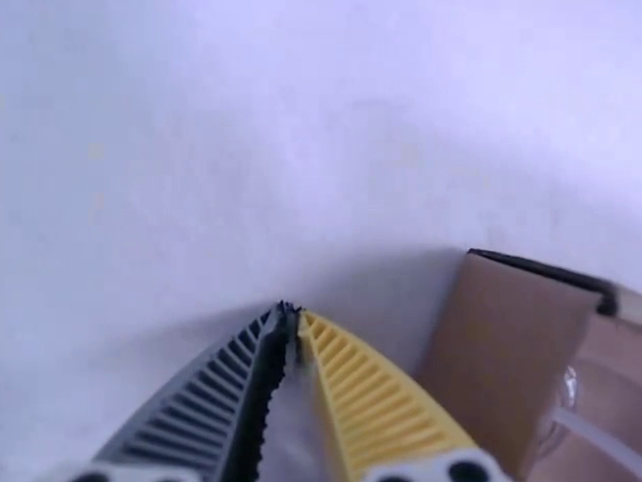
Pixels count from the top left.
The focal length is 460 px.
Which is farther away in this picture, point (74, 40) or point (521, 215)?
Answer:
point (521, 215)
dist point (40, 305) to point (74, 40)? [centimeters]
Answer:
7.7 cm
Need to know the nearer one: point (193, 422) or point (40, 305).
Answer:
point (193, 422)
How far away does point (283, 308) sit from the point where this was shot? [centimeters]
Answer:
14.6 cm
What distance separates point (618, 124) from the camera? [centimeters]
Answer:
15.1 cm
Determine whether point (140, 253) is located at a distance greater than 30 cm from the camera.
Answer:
no
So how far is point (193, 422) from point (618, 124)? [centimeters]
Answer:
15.4 cm
